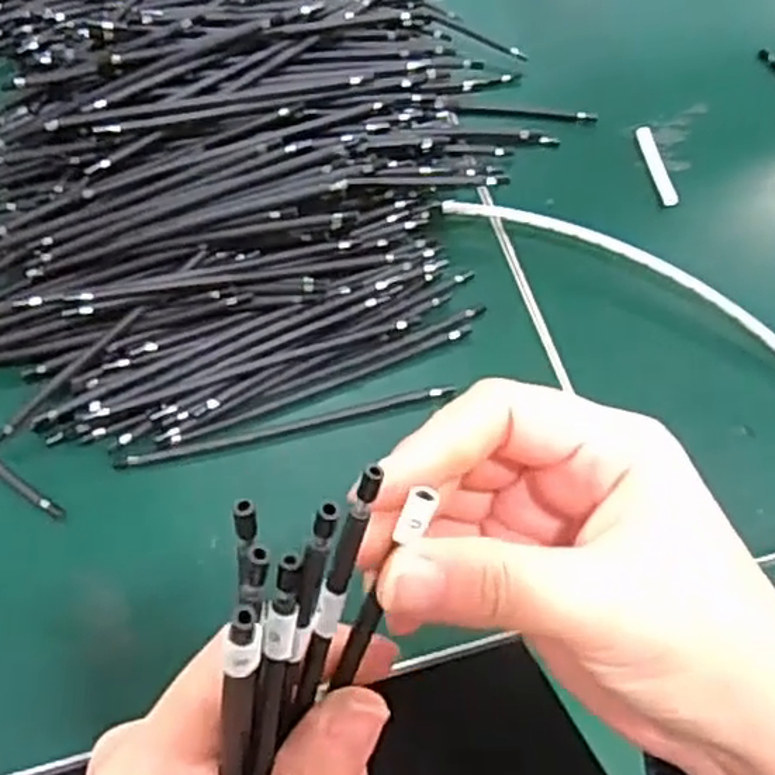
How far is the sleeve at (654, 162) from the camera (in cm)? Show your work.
Edge pixels: (639, 127), (672, 207)
True span: about 5.1 cm
Span in the image = sqrt((672 - 639)^2 + (207 - 127)^2) = 87 px
Focal length: about 870 px
Depth = focal length * true span / span in the image = 870 * 5.1 / 87 = 51.0 cm
